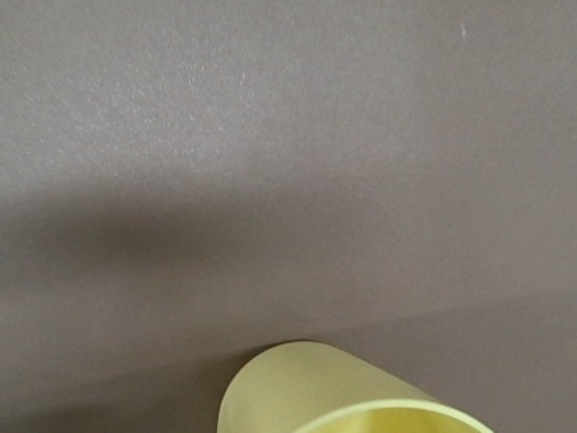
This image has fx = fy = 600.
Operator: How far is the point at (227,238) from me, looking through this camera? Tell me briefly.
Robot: Roughly 20.1 cm.
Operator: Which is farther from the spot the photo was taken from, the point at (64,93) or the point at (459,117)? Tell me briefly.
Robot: Farther: the point at (459,117)
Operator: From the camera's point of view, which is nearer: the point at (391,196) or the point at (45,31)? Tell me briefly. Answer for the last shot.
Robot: The point at (45,31).
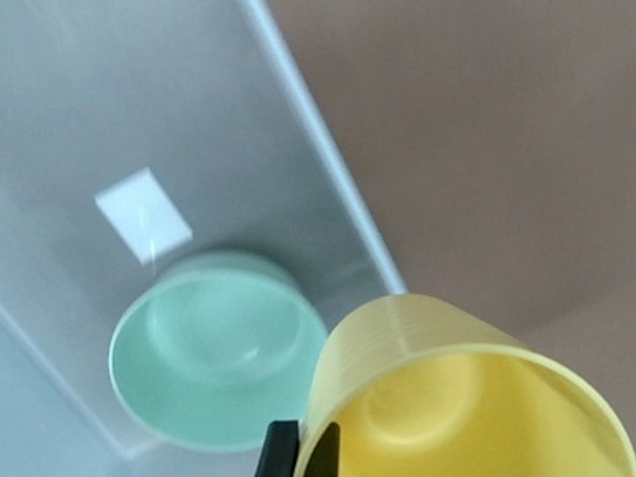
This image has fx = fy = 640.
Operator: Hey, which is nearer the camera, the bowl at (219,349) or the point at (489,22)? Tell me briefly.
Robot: The point at (489,22), I think.
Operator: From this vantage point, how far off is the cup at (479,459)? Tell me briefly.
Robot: Around 19.4 cm.
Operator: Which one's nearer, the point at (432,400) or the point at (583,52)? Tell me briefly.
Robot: Closer: the point at (432,400)
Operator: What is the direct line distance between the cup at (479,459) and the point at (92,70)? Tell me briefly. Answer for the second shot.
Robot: approx 25.6 cm
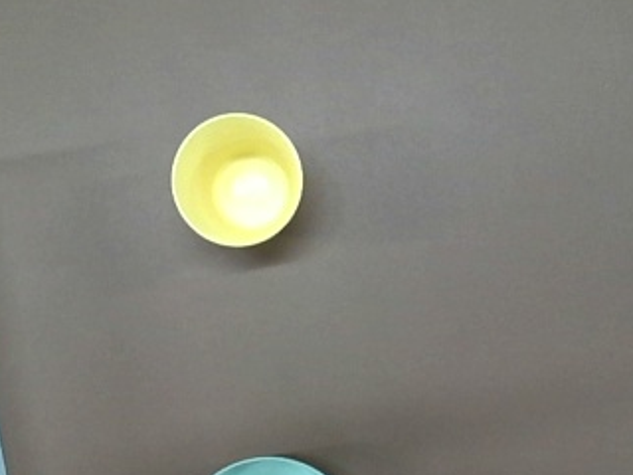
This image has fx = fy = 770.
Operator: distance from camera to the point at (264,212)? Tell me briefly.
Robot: It's about 51.6 cm away.
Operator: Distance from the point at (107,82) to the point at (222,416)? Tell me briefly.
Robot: Roughly 24.2 cm in a straight line.
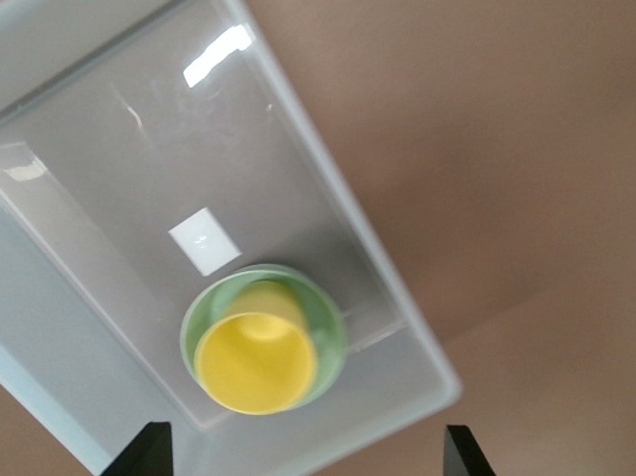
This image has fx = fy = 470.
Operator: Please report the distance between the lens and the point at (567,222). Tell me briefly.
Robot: Looks like 36.6 cm.
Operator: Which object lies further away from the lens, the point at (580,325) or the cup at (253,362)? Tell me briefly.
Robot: The point at (580,325) is the farther one.
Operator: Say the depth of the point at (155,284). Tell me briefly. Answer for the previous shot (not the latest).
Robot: The point at (155,284) sits about 53.1 cm away.
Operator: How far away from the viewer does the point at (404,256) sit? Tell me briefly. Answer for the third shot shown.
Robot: I'd say 53.0 cm.
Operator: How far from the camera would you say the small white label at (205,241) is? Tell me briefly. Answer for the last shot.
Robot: 36.3 cm or so.
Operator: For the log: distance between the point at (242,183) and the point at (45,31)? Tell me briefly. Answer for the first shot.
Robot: Approximately 7.7 cm.
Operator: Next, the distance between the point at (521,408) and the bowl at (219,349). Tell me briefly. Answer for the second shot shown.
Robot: Straight line: 24.8 cm.
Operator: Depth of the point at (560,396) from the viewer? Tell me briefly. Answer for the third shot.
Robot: The depth is 52.7 cm.
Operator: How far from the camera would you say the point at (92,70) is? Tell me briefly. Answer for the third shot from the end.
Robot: Roughly 32.2 cm from the viewpoint.
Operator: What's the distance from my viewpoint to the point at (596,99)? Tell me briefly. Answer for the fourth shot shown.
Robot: The point at (596,99) sits about 33.8 cm away.
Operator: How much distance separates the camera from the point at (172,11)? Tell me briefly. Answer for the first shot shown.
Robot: About 19.2 cm from the camera.
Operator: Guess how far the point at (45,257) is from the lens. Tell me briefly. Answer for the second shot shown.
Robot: The depth is 36.8 cm.
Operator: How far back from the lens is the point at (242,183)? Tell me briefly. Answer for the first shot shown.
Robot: That's 20.1 cm.
